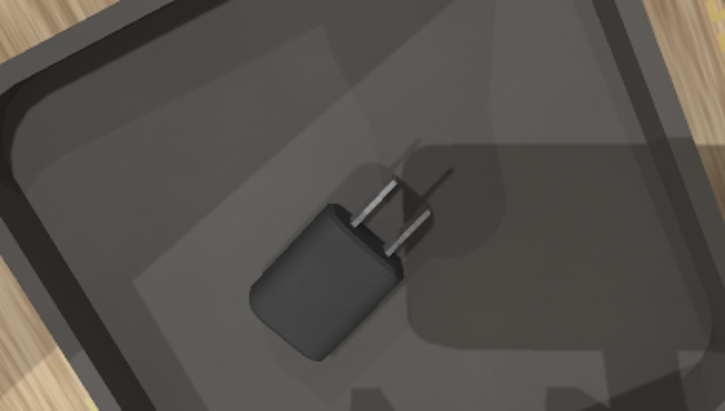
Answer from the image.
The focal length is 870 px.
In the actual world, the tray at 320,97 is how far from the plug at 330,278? 5.1 centimetres
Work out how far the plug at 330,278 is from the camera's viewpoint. 23.6 centimetres
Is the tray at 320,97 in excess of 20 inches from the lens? nope
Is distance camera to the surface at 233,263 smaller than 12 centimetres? nope
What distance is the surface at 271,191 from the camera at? 25.1 centimetres
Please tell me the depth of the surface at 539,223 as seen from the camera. 25.8 centimetres
